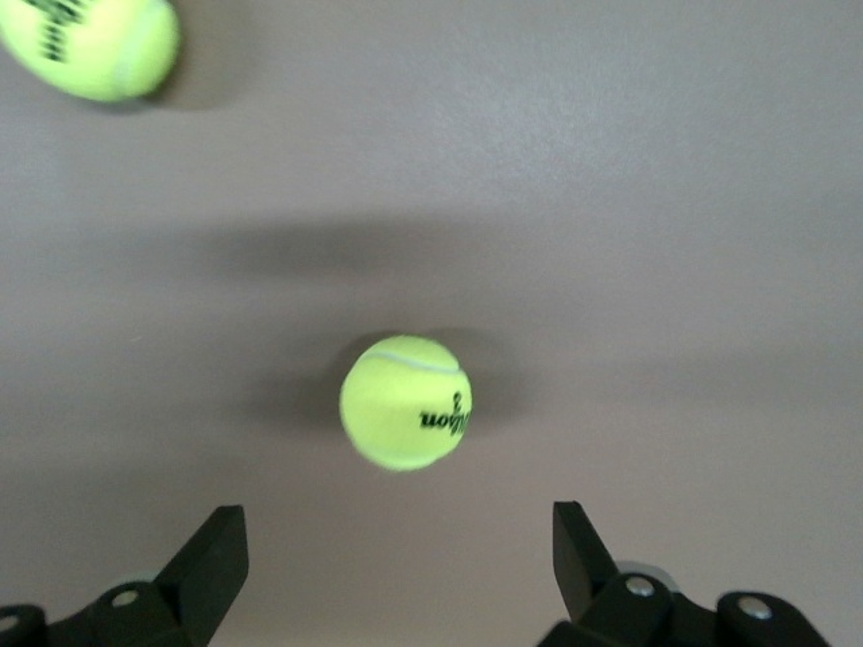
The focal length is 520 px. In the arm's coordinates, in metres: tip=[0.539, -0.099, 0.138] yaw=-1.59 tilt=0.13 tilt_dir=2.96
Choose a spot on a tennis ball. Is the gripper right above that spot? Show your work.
Tennis ball: pixel (406, 403)
Where the gripper would land: (414, 404)
Error right in the picture ≈ -0.004 m
Error up in the picture ≈ 0.001 m
Picture right, in the arm's axes = (cos(yaw), sin(yaw)) = (cos(-1.59), sin(-1.59)) = (-0.019, -1.000)
Picture up, in the arm's axes = (-sin(yaw), cos(yaw)) = (1.000, -0.019)
Move = error right * picture right + error up * picture up = -0.004 * (-0.019, -1.000) + 0.001 * (1.000, -0.019) = (0.001, 0.004) m
Target = tip + move = (0.539, -0.099) + (0.001, 0.004) = (0.540, -0.095) m
Length of the move = sqrt(0.001^2 + 0.004^2) = 0.004 m
Lined up (within 0.02 m)? 0.004 < 0.02, so yes
